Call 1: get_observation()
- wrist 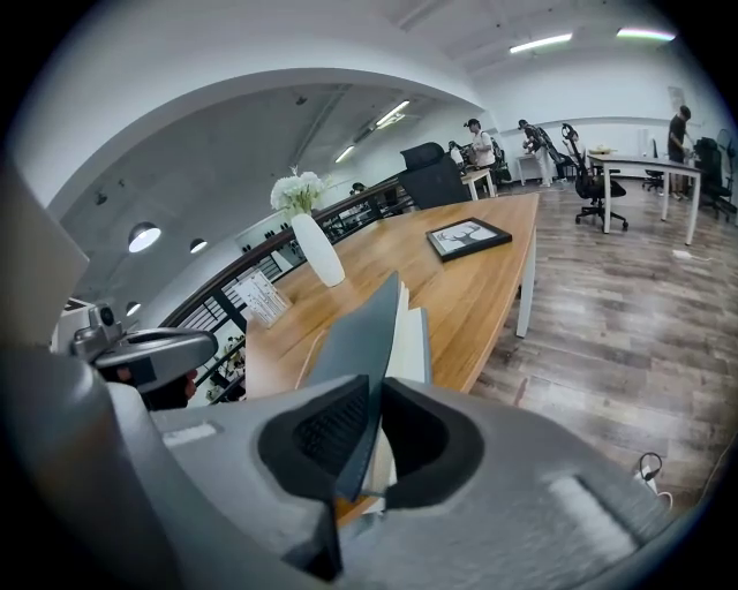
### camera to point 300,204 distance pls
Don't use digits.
thirty-eight centimetres

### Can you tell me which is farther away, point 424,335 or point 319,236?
point 319,236

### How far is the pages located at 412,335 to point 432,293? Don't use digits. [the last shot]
nine centimetres

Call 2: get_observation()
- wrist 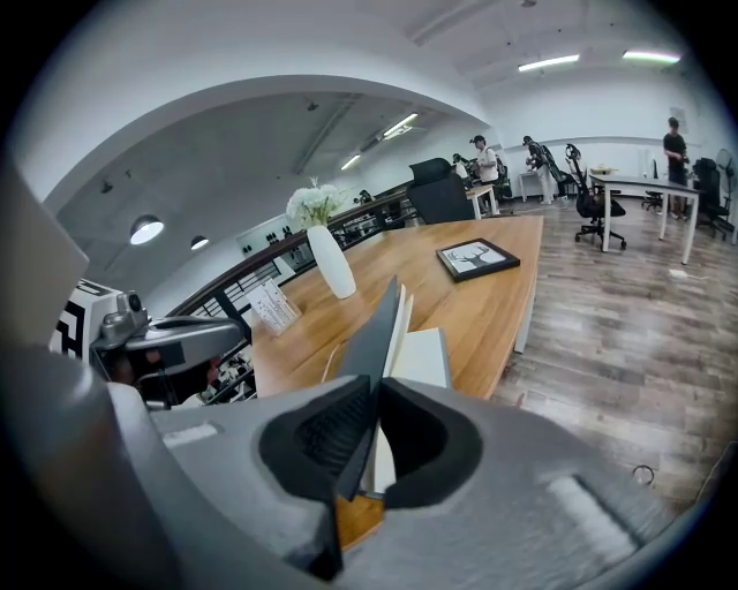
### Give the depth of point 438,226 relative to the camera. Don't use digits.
eighty-four centimetres

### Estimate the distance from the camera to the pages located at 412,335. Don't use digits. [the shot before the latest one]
twenty-one centimetres

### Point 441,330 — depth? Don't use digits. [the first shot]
twenty centimetres

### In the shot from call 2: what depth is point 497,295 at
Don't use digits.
twenty-seven centimetres

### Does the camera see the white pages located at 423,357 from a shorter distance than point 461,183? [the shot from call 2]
yep

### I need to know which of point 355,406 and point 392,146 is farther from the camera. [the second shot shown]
point 392,146

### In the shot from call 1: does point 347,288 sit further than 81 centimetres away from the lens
nope

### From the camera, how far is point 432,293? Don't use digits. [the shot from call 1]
twenty-seven centimetres

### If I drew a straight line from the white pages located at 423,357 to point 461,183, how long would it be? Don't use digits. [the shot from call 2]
one hundred forty-seven centimetres

